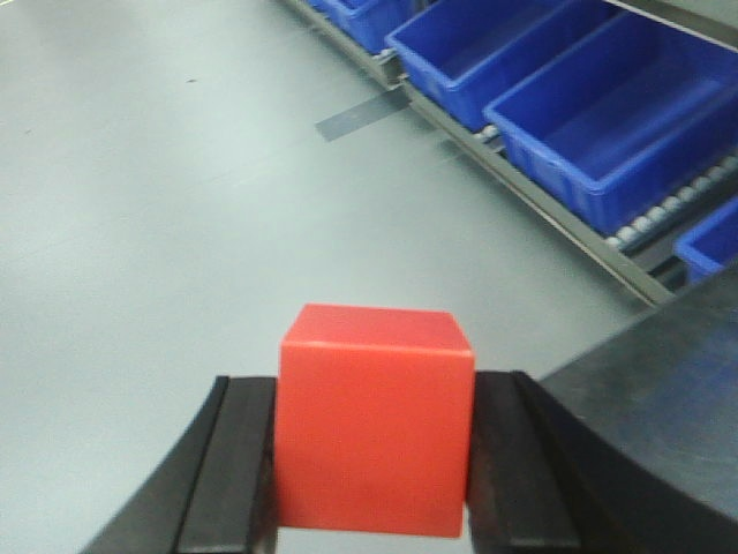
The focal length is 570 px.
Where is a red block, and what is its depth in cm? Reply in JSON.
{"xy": [375, 389], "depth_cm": 10.2}
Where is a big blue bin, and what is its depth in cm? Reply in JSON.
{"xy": [631, 112], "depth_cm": 172.6}
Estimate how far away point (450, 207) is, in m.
1.381
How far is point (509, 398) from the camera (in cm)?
10.2
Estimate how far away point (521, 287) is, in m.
1.220
